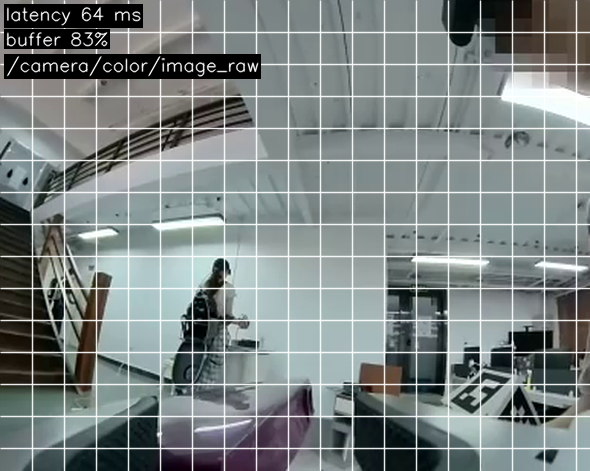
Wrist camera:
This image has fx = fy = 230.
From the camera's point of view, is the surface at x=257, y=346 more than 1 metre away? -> Yes
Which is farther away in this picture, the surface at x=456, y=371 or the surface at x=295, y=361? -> The surface at x=456, y=371
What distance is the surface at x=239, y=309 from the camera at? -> About 2.81 metres
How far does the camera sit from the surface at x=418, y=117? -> About 1.78 metres
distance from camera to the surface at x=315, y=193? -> About 2.83 metres
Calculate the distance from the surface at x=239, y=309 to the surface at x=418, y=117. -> About 2.78 metres
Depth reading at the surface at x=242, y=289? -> About 2.92 metres
